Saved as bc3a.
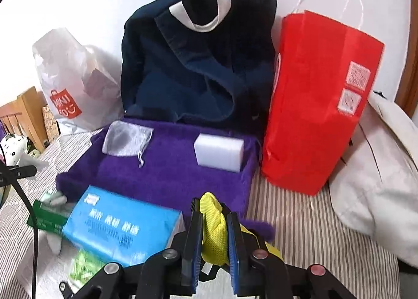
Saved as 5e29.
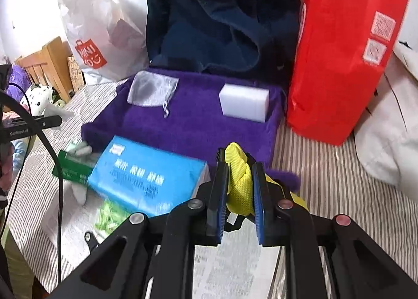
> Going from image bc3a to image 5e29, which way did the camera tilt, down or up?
down
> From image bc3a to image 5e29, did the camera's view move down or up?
down
